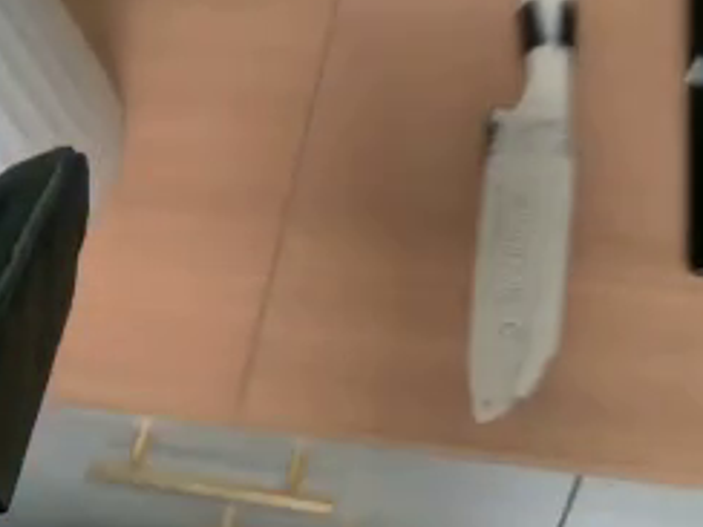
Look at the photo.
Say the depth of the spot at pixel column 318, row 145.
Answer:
45.9 cm
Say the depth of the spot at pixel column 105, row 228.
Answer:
45.8 cm
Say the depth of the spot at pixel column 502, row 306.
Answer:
40.4 cm
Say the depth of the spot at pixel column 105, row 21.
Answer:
50.6 cm
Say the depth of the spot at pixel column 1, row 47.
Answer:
34.5 cm
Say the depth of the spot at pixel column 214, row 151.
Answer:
46.6 cm
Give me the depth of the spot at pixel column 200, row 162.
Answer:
46.4 cm
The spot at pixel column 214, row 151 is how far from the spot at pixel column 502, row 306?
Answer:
16.4 cm
